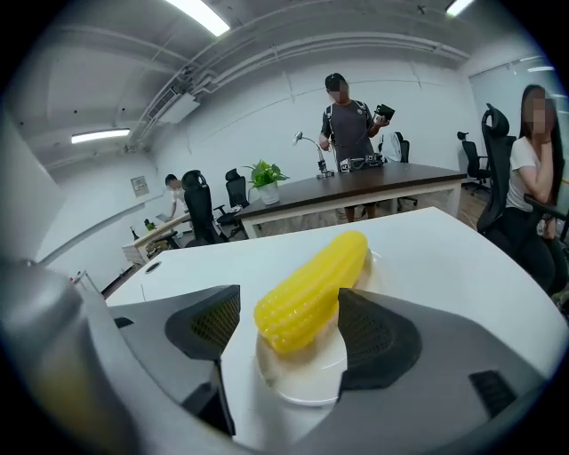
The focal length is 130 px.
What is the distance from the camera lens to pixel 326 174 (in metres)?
1.10

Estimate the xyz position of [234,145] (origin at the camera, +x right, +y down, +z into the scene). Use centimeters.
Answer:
(-110.0, -169.8, 254.5)

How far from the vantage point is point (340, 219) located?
6.583 feet

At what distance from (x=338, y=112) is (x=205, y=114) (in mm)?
3100

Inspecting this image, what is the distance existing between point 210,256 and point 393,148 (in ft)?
9.22

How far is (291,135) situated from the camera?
7.355ft

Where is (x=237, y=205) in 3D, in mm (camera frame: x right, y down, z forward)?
(-909, -359, 2465)

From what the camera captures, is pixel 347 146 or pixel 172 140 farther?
pixel 172 140

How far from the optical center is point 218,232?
4.331 feet

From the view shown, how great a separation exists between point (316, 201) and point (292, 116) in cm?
241.2

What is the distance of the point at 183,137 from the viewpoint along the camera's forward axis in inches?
105.66

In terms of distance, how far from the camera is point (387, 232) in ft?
0.77

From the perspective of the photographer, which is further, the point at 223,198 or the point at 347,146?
the point at 223,198

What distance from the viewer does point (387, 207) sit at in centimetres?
189.4

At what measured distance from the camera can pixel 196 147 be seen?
107.69 inches

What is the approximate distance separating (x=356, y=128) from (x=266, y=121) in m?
1.94

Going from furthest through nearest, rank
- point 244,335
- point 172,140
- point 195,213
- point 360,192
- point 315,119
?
point 172,140 → point 315,119 → point 195,213 → point 360,192 → point 244,335

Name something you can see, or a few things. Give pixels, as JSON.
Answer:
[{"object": "white plate", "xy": [303, 382]}, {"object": "corn", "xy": [312, 289]}]
